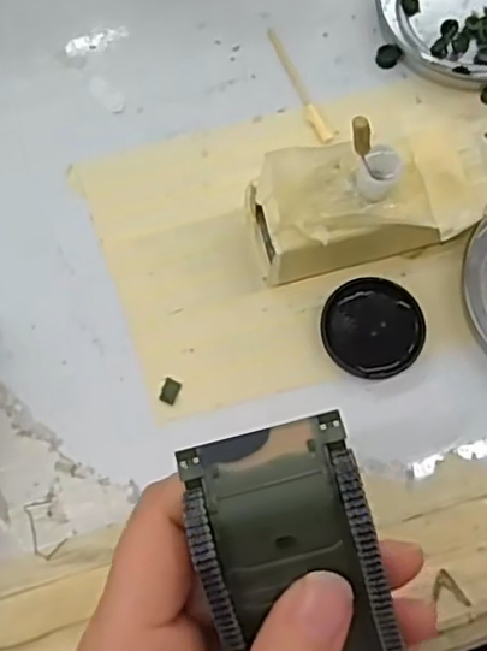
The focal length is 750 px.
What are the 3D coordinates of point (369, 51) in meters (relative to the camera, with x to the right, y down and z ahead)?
(0.052, -0.114, 0.308)

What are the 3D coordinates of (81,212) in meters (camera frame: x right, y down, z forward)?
(-0.063, -0.044, 0.285)

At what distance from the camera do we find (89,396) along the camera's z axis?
26.5cm

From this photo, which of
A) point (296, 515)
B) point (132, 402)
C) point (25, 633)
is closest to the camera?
point (296, 515)

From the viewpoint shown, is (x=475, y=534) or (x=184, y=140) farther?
(x=184, y=140)

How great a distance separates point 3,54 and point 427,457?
23.1 cm

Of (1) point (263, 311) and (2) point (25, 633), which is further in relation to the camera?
(1) point (263, 311)

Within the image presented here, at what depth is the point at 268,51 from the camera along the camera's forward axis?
0.308 metres

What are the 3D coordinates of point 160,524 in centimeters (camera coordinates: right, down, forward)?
(-2.1, 5.0, 19.2)

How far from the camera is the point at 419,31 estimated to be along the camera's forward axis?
31.0cm

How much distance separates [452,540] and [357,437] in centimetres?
4.4

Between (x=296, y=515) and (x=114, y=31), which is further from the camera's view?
(x=114, y=31)

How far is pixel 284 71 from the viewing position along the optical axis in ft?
1.002

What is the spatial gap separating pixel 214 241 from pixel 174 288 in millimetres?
24

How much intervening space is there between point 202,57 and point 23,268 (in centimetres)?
11.5

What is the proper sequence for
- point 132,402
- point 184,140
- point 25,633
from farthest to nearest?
point 184,140, point 132,402, point 25,633

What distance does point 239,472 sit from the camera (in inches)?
7.42

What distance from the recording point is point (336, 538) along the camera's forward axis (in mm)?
188

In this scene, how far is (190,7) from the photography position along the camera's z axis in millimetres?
313

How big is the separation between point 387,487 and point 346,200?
9.7cm

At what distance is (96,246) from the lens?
28.1 cm

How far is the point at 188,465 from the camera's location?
193 millimetres

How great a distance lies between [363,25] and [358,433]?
170 millimetres
